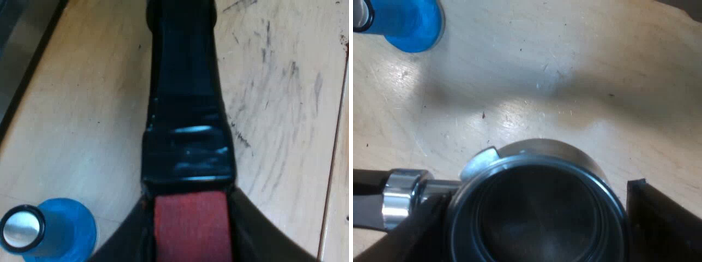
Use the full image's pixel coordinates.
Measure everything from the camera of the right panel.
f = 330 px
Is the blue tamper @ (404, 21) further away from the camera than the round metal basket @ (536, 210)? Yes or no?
Yes.

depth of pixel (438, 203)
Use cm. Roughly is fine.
10 centimetres.

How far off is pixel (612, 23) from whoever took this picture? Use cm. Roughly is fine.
24 centimetres.

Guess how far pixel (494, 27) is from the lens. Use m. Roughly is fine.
0.25 metres.

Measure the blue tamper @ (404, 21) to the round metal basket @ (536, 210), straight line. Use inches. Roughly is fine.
7 inches.

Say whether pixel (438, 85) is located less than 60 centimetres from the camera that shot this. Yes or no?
Yes.

